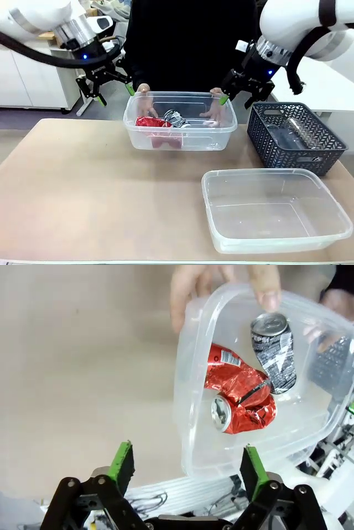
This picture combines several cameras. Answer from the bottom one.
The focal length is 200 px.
The surface at (106, 346) to the surface at (14, 414), how far?
about 0.203 m
Need depth of the surface at (110, 313) from the camera.
about 0.288 m
What's the camera's distance to the surface at (10, 339)?
about 0.227 m
Report the point-to-point distance between the surface at (110, 313) and the surface at (10, 339).
about 0.169 m
How far into the scene is the surface at (5, 447), counting from the camera?
about 0.274 m
What's the straight distance from the surface at (14, 379) over to the surface at (121, 309)?
about 0.210 m
Find the distance between the surface at (106, 346) and the camera.
about 0.310 m
Camera-to-surface at (14, 414) range?
about 0.269 m
